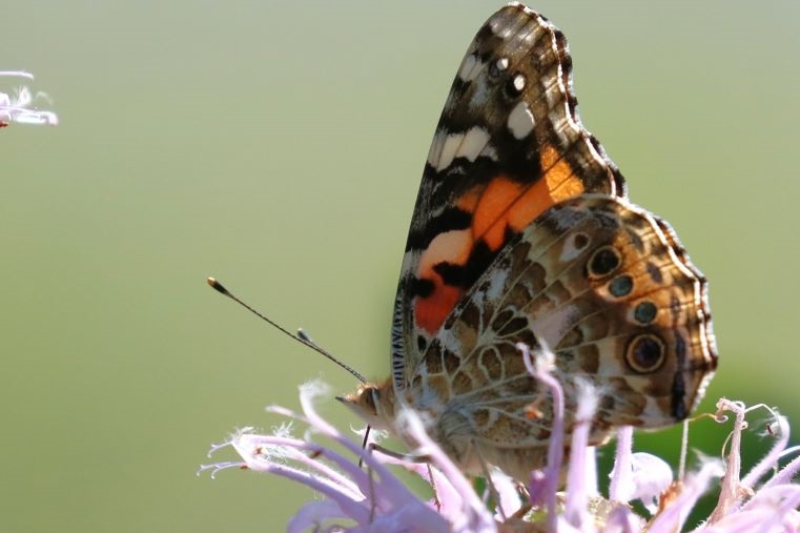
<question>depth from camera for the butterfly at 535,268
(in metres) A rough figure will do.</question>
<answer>It's 0.13 metres away.</answer>
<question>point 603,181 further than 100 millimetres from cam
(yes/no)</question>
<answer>Yes</answer>
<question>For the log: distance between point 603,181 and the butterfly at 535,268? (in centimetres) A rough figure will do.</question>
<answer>I get 1 centimetre.</answer>
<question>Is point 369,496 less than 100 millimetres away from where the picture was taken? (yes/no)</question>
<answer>No</answer>
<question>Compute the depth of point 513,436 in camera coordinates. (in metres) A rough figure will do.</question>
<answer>Maybe 0.13 metres.</answer>
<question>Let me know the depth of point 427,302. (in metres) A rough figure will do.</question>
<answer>About 0.13 metres from the camera.</answer>
